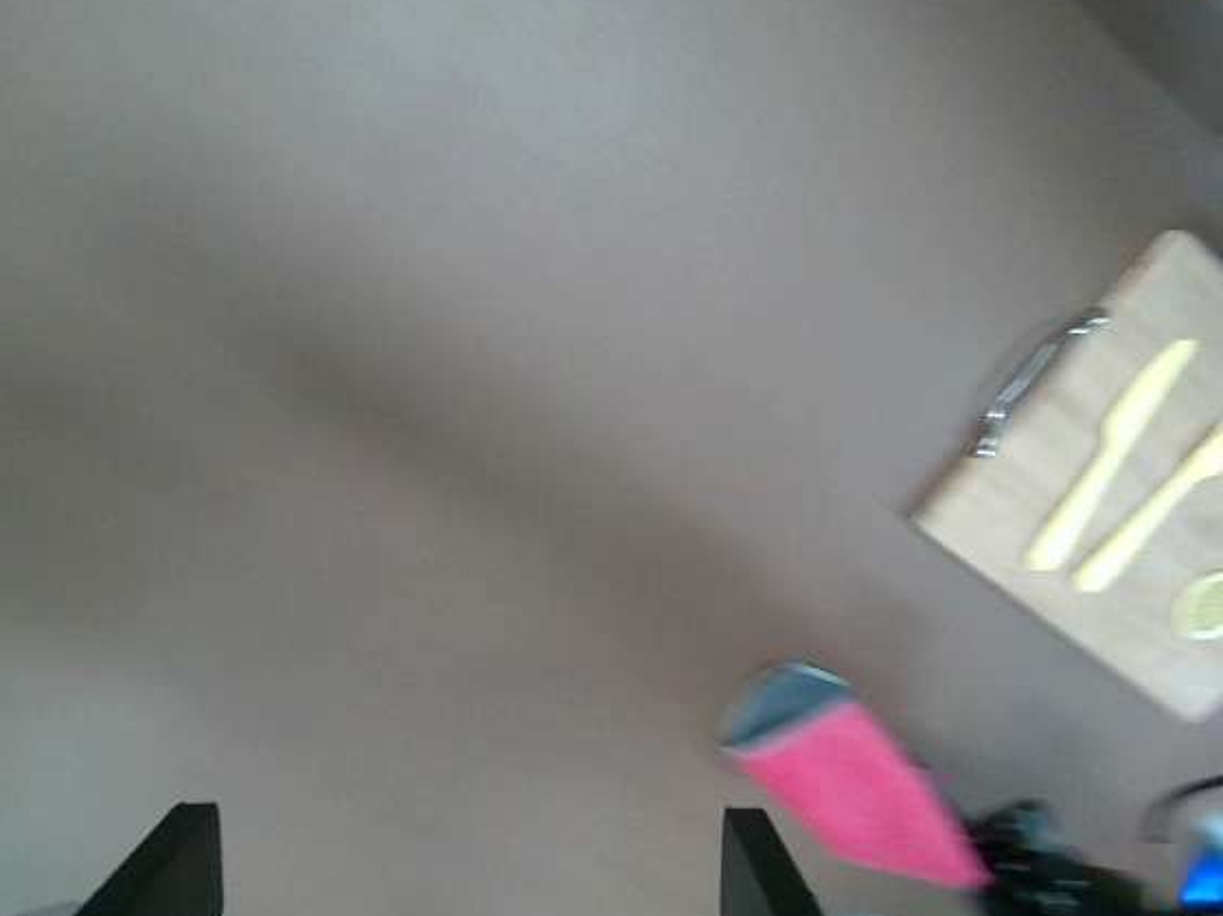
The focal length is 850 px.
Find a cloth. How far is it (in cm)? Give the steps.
Location: (842, 783)
Endpoints: (749, 681), (954, 886)
Size in the image = sqrt((954 - 749)^2 + (886 - 681)^2) = 290 px
Real size ≈ 22.4 cm
Depth = focal length * real size / size in the image = 850 * 22.4 / 290 = 65.7 cm
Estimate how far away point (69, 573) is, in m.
0.53
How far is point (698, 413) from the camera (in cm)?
54.2
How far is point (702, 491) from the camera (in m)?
0.57
